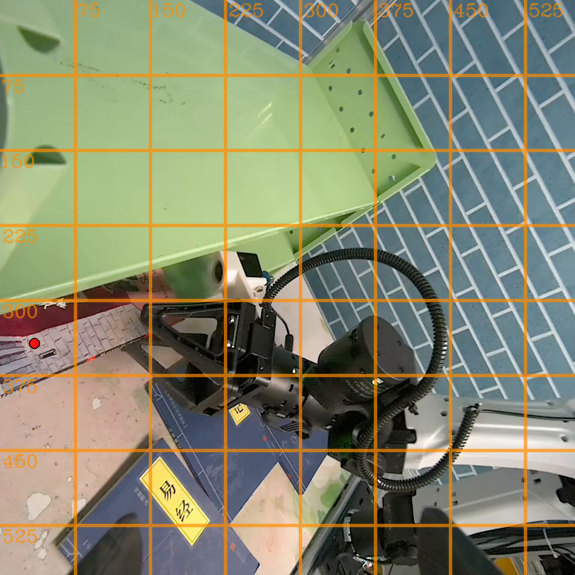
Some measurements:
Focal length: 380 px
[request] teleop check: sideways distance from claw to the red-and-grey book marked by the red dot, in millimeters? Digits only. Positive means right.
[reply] -170
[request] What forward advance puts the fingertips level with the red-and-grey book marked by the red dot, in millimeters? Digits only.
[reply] 170
